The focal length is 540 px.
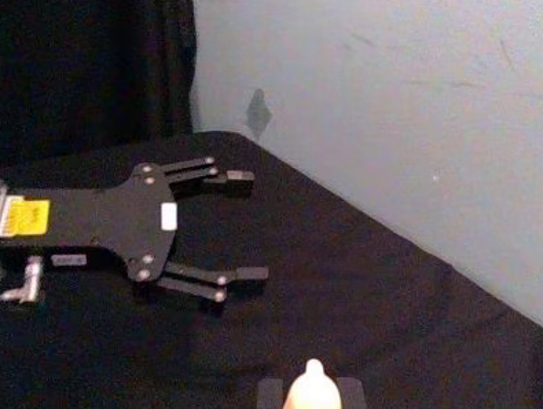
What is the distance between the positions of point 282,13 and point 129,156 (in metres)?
0.28

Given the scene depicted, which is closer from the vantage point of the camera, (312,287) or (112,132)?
(312,287)

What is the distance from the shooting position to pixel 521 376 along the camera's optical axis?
1.238 ft

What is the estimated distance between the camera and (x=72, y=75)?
0.86 m

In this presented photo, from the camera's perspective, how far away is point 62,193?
1.039ft

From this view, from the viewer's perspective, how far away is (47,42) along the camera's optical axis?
0.82m

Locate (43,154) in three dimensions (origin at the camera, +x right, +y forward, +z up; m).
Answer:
(-0.367, 0.881, 0.079)

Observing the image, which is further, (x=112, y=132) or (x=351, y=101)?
(x=112, y=132)

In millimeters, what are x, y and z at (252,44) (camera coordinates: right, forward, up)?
(-26, 742, 216)

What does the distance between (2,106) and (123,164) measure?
0.25 metres

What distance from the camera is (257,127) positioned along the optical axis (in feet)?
2.56

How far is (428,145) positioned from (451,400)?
9.40 inches

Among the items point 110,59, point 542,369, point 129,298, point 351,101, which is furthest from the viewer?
point 110,59

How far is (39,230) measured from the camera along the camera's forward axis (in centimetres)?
29.7

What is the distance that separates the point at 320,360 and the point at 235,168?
1.187ft

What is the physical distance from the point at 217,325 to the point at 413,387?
0.16 metres

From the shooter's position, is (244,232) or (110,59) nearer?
(244,232)

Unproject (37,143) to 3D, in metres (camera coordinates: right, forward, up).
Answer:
(-0.371, 0.869, 0.096)

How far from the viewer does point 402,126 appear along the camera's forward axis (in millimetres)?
531

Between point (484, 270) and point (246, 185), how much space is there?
254mm

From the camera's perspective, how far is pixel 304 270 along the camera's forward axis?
0.50 metres

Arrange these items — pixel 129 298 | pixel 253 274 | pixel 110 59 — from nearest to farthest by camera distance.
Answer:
pixel 253 274
pixel 129 298
pixel 110 59

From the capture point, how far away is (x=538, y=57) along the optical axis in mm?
393
